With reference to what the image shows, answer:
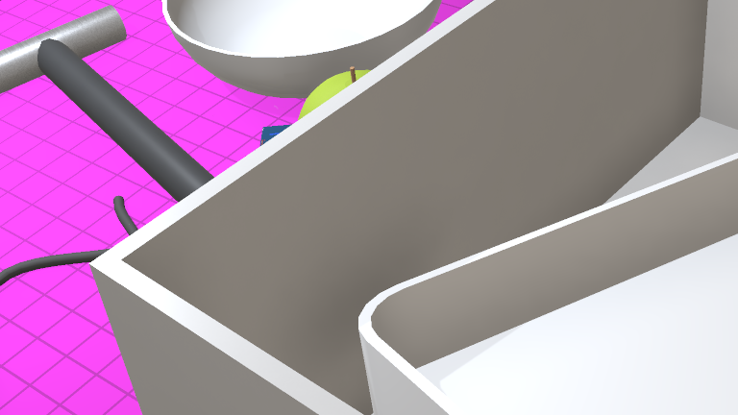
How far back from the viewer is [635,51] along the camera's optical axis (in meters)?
0.616

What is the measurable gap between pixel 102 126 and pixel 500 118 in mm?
309

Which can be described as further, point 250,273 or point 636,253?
point 636,253

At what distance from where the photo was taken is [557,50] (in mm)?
559

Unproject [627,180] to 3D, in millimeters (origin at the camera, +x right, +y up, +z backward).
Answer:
(145, 15, -665)

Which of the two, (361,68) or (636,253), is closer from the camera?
(636,253)

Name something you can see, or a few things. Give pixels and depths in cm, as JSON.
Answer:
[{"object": "hammer", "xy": [91, 93], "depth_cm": 76.5}, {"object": "bowl", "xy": [298, 20], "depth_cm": 84.3}]

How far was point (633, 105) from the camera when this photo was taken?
0.637m

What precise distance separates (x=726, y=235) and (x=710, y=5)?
0.506ft

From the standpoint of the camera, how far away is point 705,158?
2.212 ft

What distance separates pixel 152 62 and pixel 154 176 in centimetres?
15.5

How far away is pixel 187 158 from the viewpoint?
27.42 inches

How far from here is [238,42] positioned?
2.693 feet

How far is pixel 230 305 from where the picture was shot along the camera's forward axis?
17.79 inches

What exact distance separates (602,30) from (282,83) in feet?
0.707

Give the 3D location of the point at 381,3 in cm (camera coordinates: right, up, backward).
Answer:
(0.8, 14.2, -83.1)

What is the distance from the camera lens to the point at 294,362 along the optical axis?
496mm

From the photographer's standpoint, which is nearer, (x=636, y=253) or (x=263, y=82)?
(x=636, y=253)
